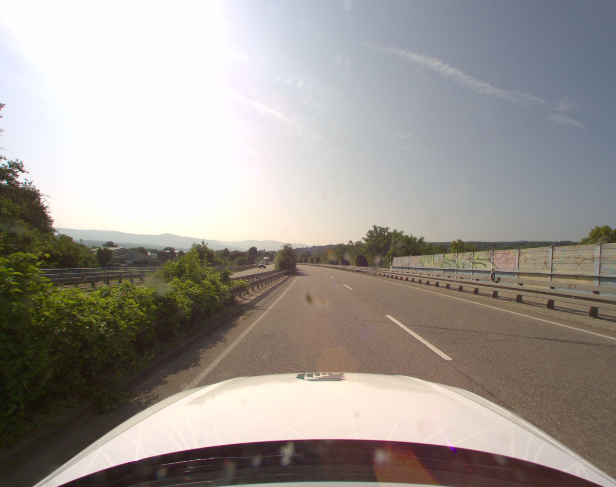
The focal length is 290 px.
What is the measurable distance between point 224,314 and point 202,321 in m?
1.12

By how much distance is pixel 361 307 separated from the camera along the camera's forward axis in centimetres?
974

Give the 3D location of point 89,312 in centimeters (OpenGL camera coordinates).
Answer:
(-248, -78, -338)

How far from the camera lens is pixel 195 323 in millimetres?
7133

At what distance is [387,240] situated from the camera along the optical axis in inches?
1683

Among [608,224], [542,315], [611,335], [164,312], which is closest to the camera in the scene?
[164,312]

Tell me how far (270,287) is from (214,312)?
10.0 m

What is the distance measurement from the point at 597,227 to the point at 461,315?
6624cm

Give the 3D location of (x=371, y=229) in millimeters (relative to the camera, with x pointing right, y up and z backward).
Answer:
(10512, 2209, -48642)

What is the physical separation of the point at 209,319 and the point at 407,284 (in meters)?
14.6

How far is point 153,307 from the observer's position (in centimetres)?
470

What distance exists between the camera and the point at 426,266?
25.1 meters

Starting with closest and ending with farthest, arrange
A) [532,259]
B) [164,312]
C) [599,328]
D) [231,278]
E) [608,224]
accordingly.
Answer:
[164,312]
[599,328]
[231,278]
[532,259]
[608,224]

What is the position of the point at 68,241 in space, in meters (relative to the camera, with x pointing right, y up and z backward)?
(-18.57, 0.09, -23.36)

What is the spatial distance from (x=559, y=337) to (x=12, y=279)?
26.4ft

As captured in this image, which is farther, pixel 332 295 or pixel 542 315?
pixel 332 295

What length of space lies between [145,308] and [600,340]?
26.0 ft

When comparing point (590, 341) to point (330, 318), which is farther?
point (330, 318)

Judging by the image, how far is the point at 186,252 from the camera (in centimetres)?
915

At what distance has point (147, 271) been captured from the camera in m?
8.01

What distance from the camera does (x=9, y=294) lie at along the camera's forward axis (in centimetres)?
262

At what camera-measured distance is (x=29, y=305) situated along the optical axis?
259cm

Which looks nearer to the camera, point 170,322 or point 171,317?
point 171,317
